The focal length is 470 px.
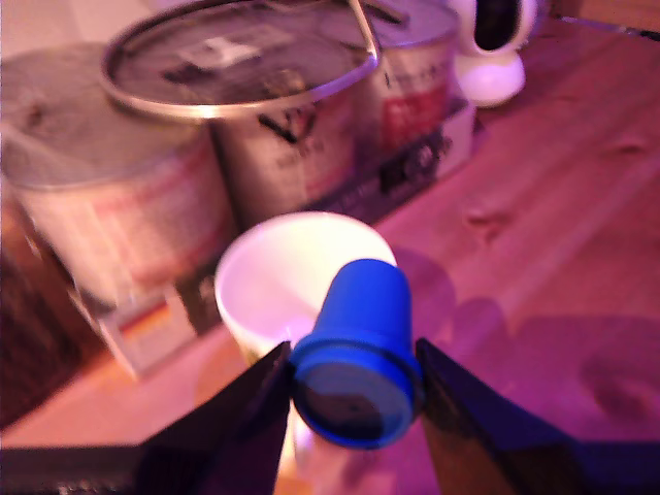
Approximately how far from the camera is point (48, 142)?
229 millimetres

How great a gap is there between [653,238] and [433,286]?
15.6 cm

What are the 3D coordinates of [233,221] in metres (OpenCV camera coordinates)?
(-0.057, -0.016, 0.282)

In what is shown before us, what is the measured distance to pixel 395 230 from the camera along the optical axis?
345 millimetres

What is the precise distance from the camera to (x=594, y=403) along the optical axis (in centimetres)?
24.0

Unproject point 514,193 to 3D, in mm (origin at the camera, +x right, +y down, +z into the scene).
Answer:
(144, -42, 366)

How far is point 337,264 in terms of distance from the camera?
24.5 cm

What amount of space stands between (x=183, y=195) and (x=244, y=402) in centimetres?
15.6

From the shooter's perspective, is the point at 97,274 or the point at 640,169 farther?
the point at 640,169

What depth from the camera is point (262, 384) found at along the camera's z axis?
10.4cm

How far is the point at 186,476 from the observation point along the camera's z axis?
68mm

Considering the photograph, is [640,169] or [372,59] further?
[640,169]

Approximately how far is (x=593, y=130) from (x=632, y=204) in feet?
0.348

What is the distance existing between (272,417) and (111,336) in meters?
0.163

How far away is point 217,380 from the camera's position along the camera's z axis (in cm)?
26.6

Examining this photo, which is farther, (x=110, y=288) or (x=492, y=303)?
(x=492, y=303)

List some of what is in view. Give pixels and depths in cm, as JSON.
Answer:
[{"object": "white mug", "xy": [270, 276], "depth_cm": 24.2}]

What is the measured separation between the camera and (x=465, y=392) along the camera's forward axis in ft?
0.317
